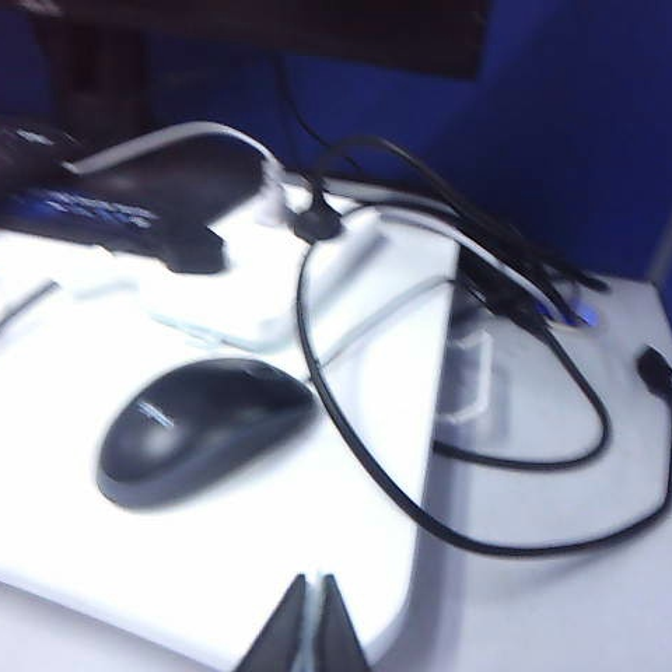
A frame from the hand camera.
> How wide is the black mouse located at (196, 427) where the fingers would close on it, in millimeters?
56 millimeters
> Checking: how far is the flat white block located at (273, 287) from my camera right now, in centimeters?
39.1 centimeters
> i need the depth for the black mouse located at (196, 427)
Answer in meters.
0.283 meters
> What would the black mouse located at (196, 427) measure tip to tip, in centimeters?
9.9 centimeters
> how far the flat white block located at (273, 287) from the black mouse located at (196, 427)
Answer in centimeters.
13.0 centimeters
